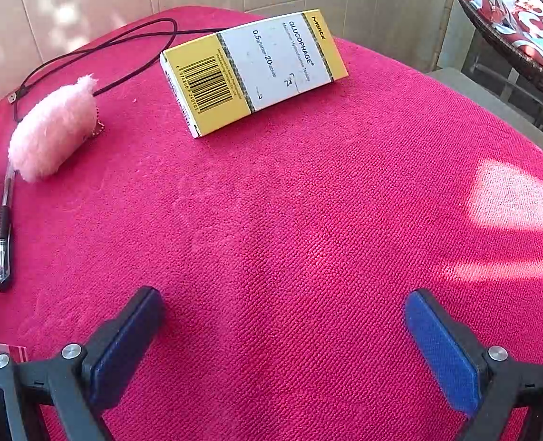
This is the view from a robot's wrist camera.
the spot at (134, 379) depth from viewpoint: 10.8 centimetres
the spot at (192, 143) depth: 18.7 centimetres
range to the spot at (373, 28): 88.8 centimetres
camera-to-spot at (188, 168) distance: 17.5 centimetres
